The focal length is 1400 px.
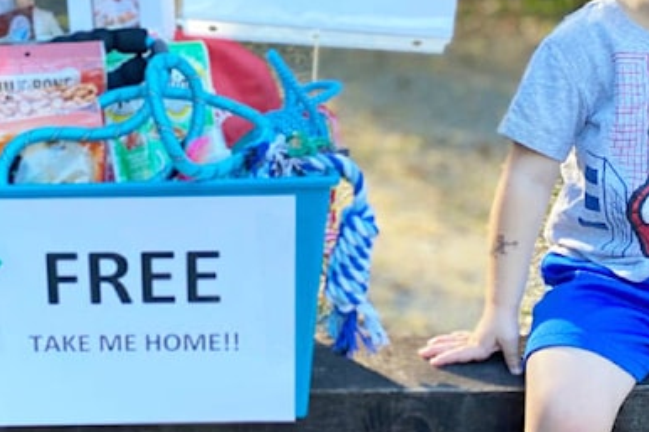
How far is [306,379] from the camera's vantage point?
62.1 inches

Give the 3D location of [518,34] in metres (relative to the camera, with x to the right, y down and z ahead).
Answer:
(1.23, -1.16, 8.99)

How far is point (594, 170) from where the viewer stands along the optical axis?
1.82 metres

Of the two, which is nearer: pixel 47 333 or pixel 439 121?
pixel 47 333

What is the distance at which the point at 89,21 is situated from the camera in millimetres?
1789

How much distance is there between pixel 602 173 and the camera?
181 cm

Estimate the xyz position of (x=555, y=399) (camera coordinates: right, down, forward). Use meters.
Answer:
(0.26, 0.21, 1.61)

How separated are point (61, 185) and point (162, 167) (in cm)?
13

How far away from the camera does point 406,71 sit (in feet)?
26.3

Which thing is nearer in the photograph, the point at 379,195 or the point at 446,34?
the point at 446,34

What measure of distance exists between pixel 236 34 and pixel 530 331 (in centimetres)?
54

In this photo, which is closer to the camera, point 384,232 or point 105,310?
point 105,310

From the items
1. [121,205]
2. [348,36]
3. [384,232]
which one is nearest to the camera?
[121,205]

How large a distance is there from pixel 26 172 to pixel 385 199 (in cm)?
423

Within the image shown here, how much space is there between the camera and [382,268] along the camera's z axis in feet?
15.9

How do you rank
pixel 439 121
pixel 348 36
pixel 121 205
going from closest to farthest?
pixel 121 205 → pixel 348 36 → pixel 439 121

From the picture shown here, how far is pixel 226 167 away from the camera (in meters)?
1.46

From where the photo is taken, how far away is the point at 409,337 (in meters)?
1.89

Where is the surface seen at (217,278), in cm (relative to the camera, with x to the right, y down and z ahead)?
(-11, 7, 148)

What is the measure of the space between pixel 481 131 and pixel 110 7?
16.6 ft

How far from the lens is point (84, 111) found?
1.53 meters

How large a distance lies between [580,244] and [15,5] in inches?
31.3

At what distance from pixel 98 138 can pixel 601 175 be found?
2.25 ft
